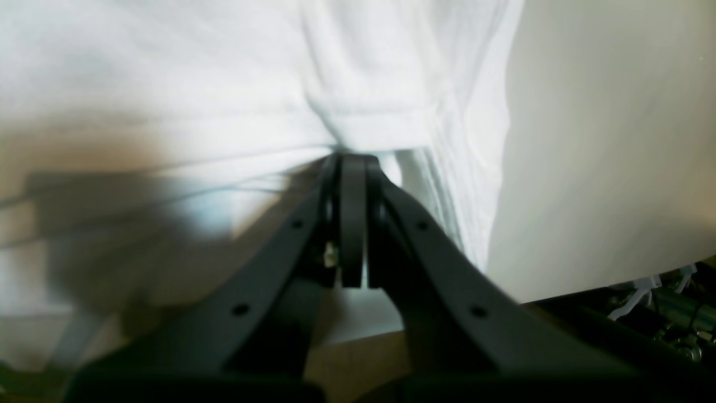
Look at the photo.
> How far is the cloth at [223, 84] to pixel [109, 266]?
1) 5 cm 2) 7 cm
2)
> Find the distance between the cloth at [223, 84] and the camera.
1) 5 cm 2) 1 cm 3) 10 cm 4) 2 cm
3)
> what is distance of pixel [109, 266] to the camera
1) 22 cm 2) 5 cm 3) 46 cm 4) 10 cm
4)
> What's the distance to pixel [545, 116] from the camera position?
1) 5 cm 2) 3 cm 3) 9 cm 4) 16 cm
4)
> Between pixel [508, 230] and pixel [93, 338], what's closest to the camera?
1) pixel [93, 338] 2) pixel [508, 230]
1)
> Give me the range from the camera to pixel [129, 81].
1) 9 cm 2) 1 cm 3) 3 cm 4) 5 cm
1)
